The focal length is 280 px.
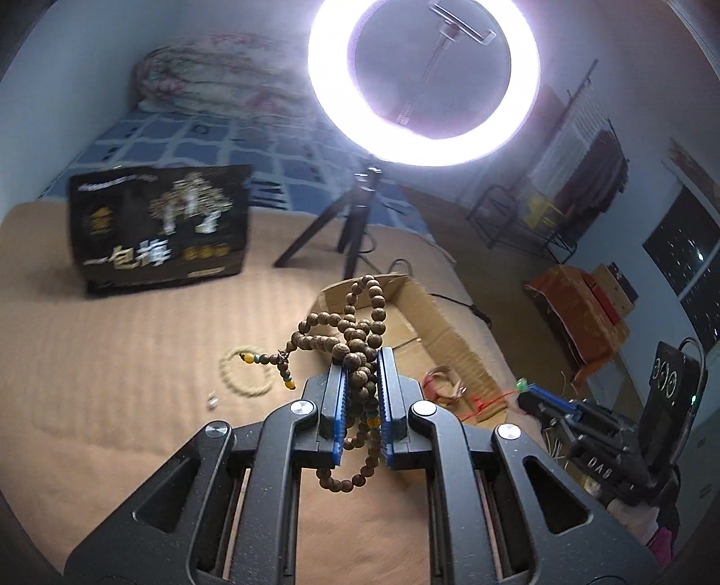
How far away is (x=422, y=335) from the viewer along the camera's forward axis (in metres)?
0.415

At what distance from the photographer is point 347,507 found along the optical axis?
0.707 ft

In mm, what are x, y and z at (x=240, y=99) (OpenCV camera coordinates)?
(-417, -641, 746)

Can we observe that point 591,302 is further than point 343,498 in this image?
Yes

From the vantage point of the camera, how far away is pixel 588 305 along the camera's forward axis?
1.192 meters

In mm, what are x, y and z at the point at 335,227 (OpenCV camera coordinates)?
(-51, -112, 547)

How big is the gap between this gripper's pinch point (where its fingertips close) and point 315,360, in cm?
21.3

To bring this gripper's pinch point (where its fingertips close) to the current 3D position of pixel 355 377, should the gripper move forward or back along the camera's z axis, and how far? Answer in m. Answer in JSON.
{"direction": "back", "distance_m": 0.027}

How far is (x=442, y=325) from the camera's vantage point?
391 mm

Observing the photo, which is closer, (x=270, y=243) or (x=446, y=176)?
(x=270, y=243)

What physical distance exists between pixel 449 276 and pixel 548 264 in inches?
95.66

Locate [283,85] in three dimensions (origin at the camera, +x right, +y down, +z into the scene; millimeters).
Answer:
(-267, -689, 760)

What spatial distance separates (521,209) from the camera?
5.911ft

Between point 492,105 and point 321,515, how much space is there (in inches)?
18.72

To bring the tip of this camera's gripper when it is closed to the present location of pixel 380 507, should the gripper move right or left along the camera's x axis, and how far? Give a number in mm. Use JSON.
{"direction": "right", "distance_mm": 22}

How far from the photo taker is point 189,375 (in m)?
0.244

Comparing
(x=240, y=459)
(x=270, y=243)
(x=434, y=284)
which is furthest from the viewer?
(x=434, y=284)

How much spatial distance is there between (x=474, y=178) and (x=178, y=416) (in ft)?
7.571

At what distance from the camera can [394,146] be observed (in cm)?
28.5

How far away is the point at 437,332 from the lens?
0.398 metres

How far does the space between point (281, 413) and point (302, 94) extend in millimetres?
1044

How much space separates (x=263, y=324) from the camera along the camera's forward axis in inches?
13.08

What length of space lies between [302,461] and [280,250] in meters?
0.400

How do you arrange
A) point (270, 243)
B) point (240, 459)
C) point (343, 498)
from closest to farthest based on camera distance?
point (240, 459)
point (343, 498)
point (270, 243)

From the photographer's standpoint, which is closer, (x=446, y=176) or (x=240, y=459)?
(x=240, y=459)

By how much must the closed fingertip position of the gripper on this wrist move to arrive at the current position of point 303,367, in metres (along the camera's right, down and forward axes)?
(-0.067, 0.065, 0.184)

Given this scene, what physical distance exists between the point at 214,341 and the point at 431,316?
300 millimetres
